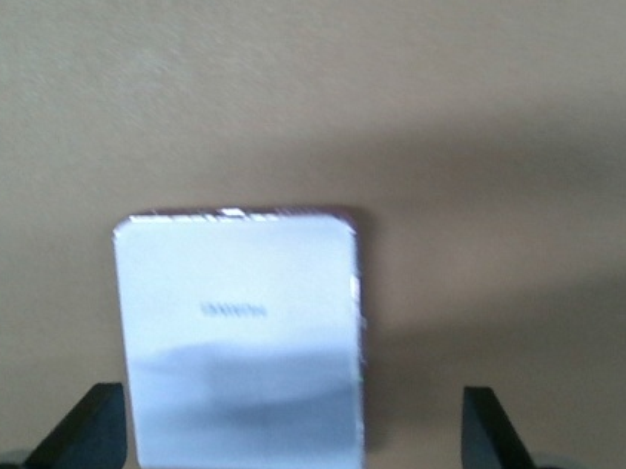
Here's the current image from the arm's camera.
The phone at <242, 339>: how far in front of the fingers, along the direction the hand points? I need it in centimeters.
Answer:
Approximately 1.6 cm.
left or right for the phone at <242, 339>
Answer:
The phone at <242, 339>? left.
